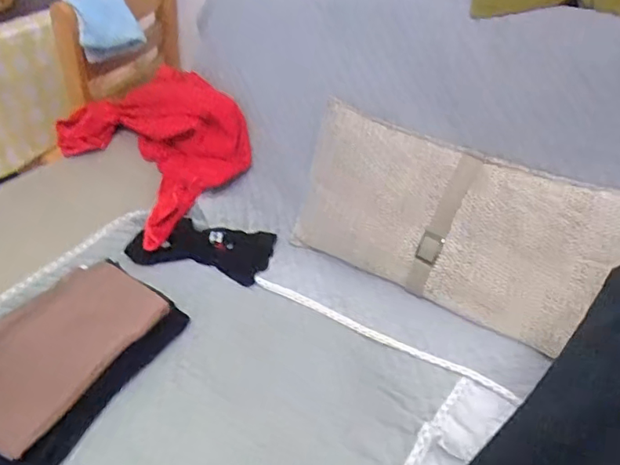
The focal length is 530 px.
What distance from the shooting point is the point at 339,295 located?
1.00m

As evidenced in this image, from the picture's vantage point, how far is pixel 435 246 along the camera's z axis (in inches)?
37.00

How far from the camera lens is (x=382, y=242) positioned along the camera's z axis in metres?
0.99

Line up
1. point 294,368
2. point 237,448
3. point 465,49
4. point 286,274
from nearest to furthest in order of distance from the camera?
point 237,448
point 294,368
point 465,49
point 286,274

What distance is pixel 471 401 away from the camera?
795mm

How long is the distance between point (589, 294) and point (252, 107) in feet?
2.58

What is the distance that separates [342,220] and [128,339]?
43.6 centimetres

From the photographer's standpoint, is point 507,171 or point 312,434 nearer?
point 312,434

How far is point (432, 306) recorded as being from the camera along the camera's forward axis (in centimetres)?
94.7

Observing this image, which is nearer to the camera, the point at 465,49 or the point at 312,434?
the point at 312,434

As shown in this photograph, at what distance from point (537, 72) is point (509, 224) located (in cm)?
28.8

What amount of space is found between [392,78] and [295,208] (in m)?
0.35

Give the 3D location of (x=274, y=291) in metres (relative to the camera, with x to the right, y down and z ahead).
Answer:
(-0.067, 0.113, 1.038)

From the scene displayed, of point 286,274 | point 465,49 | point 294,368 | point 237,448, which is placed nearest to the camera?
point 237,448

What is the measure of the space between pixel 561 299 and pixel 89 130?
106.6 cm

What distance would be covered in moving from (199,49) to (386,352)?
3.063ft

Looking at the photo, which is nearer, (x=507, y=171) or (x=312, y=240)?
(x=507, y=171)

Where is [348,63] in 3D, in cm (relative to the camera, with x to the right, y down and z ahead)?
(7.9, -34.5, 108.3)

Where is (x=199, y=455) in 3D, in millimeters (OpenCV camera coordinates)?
(-157, 318, 774)

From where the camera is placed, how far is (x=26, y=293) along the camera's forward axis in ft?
3.39

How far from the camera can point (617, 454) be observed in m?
0.51

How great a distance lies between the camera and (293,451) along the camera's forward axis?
76.4cm

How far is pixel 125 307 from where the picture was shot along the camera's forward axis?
89.4 cm
